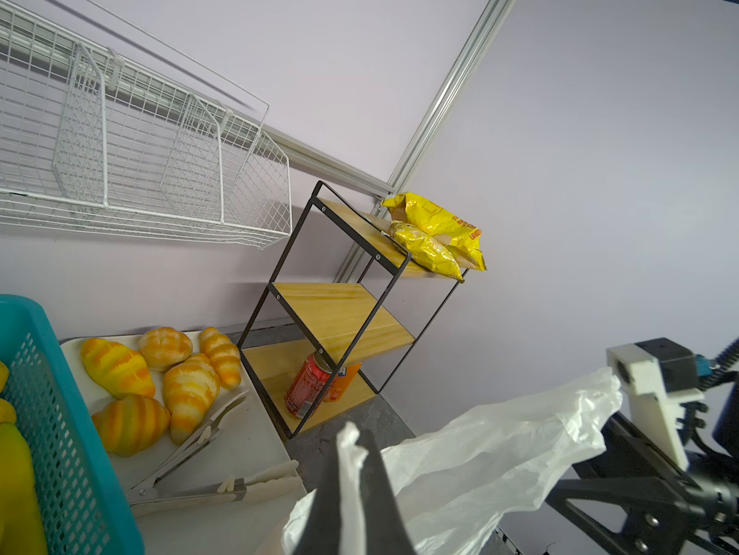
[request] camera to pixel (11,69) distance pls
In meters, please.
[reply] 0.266 m
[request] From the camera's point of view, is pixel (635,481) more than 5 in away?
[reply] yes
